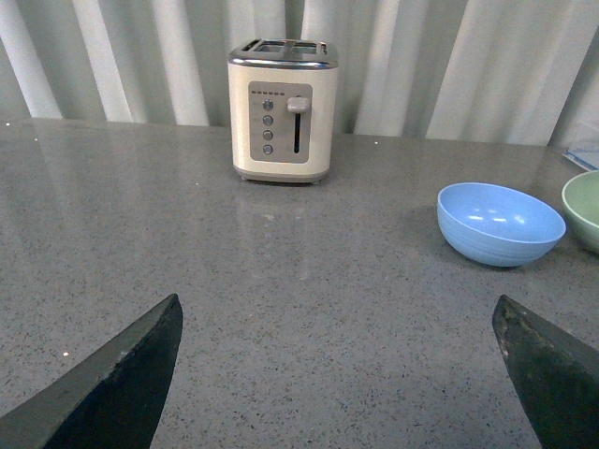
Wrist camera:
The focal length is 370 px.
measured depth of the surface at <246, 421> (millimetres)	259
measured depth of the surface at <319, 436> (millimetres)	252
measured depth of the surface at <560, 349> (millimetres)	78
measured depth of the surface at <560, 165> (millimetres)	699
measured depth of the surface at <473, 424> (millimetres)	263
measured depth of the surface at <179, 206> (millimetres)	510
